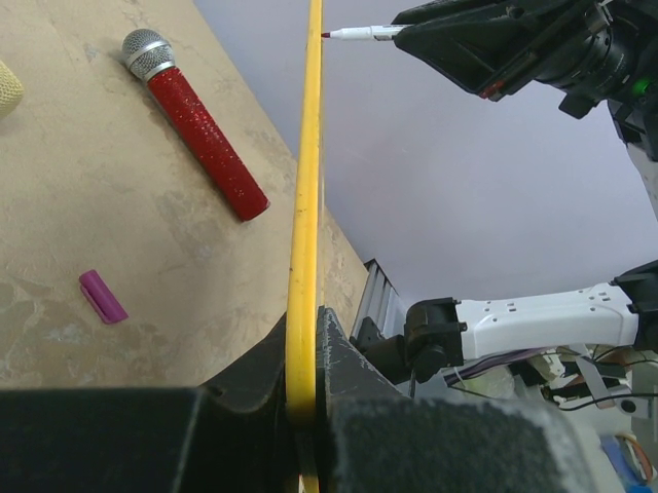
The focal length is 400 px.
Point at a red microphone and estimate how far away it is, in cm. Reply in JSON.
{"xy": [147, 50], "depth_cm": 40.9}
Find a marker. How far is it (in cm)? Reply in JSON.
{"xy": [368, 33], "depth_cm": 28.3}
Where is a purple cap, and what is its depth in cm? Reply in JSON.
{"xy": [95, 290], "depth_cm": 27.6}
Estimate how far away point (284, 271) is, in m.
0.517
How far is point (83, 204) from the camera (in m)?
0.308
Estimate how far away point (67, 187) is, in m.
0.303
